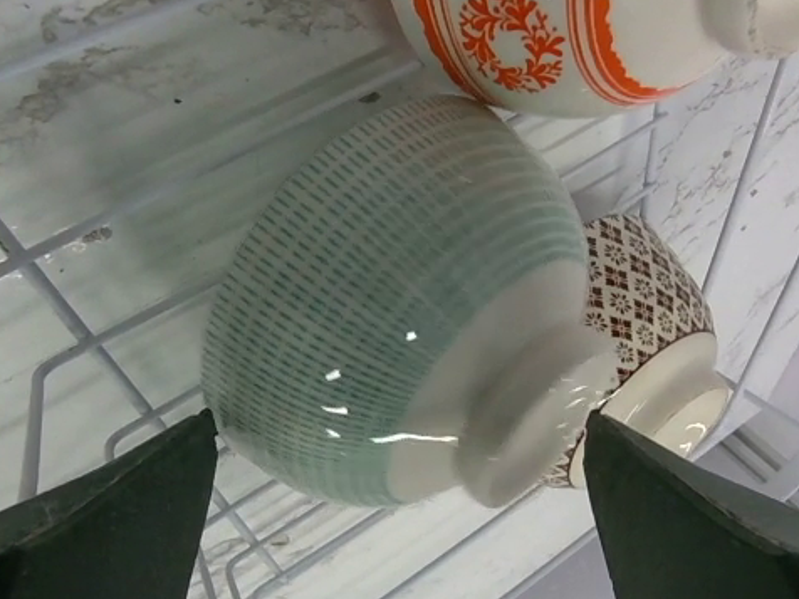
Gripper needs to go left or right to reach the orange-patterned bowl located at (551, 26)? Right.
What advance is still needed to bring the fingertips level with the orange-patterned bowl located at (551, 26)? 1.7 inches.
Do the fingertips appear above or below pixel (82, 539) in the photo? Above.
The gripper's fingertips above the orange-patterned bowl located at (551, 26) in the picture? No.
